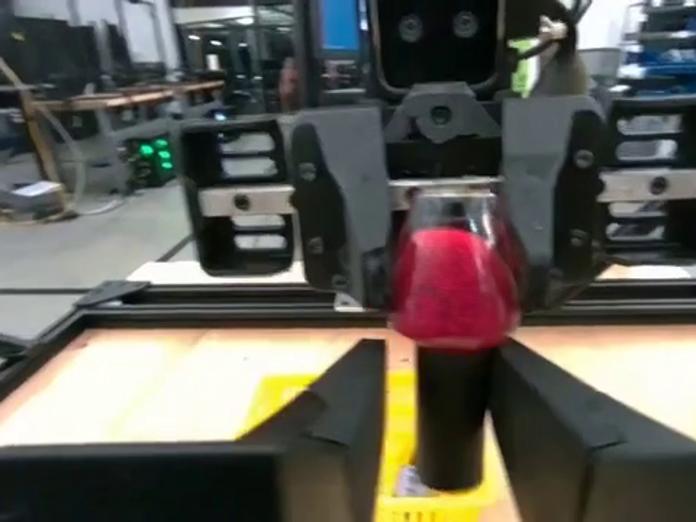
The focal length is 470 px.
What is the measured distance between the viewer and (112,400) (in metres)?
0.420

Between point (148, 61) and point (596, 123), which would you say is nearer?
point (596, 123)

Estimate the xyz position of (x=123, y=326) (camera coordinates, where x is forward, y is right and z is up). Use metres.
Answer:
(0.531, -0.242, -0.072)

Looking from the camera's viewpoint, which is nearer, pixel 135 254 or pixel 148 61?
pixel 135 254

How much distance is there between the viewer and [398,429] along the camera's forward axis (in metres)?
0.342

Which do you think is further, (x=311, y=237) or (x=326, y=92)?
(x=326, y=92)

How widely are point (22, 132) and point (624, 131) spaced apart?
4.935m

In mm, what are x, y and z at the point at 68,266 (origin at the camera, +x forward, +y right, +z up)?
(2953, -1664, -32)

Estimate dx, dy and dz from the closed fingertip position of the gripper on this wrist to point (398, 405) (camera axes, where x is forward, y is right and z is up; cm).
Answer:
(24.1, 1.8, -8.8)

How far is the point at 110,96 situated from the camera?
4.316m

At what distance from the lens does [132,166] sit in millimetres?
4462

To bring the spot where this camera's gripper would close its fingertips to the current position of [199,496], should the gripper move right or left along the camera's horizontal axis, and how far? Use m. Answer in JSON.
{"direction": "left", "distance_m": 0.032}

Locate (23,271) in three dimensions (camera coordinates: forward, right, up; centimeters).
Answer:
(292.3, -190.1, -6.6)

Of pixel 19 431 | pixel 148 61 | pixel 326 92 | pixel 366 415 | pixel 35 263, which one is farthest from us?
pixel 148 61

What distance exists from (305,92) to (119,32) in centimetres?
485.0

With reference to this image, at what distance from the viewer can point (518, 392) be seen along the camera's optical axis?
8.0 cm

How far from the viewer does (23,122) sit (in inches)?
158.96

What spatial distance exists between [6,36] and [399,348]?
4.621 metres

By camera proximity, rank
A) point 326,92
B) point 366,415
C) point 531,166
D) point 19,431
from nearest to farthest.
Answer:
point 366,415 < point 531,166 < point 19,431 < point 326,92

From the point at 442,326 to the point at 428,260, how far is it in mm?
13

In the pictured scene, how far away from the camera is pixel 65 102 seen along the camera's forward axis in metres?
4.025

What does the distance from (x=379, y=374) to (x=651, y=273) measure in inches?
23.19

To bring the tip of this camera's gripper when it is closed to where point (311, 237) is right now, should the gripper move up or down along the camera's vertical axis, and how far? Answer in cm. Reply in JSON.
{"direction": "up", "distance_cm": 2.8}

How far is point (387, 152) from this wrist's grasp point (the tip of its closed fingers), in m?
0.076

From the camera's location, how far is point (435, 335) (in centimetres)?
8.8

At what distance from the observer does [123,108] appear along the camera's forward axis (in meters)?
4.611

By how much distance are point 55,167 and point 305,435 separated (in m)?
4.824
